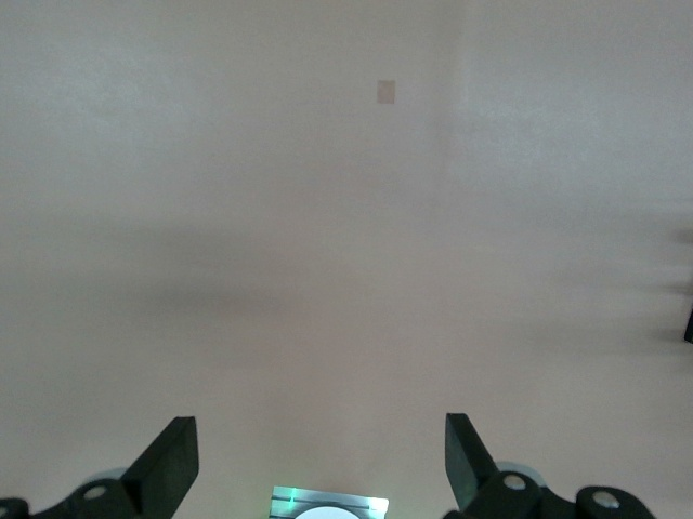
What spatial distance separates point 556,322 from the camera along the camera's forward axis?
0.636 meters

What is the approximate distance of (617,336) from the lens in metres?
0.640

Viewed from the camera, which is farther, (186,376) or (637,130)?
(186,376)

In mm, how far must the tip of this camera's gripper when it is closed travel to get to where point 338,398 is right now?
526

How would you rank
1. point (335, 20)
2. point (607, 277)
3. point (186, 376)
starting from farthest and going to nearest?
point (186, 376) > point (607, 277) > point (335, 20)

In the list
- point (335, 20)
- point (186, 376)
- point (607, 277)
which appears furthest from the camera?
point (186, 376)

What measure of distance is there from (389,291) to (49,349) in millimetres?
542

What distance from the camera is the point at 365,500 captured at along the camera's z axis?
70.9 centimetres

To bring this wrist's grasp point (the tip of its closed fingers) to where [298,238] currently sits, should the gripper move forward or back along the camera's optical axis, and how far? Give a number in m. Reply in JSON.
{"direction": "forward", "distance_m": 0.448}

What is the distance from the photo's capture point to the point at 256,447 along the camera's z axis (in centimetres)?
68.9

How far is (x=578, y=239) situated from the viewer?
608 mm

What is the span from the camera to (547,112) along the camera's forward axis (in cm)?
57.0

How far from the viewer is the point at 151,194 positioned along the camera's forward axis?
23.66 inches

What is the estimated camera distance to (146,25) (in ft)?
1.813

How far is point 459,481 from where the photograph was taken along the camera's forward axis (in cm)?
13.0

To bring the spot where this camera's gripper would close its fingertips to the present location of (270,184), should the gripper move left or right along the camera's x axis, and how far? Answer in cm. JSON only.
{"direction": "left", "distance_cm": 10.3}

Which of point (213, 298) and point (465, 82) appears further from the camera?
point (213, 298)

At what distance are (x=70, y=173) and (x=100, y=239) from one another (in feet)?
0.329

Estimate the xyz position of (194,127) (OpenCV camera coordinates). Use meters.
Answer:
(-0.216, -0.191, 0.580)

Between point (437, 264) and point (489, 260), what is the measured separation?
7.6cm

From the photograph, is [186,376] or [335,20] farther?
[186,376]

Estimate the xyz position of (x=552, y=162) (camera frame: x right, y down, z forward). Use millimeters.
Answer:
(284, -142, 585)

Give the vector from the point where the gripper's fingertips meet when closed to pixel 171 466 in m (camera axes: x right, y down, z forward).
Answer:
(-0.045, 0.001, -0.035)

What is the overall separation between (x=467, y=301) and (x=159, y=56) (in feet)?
1.811

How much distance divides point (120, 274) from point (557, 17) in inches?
27.85

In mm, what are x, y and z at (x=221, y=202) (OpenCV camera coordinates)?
(-185, -88, 603)

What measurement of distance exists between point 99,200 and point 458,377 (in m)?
0.601
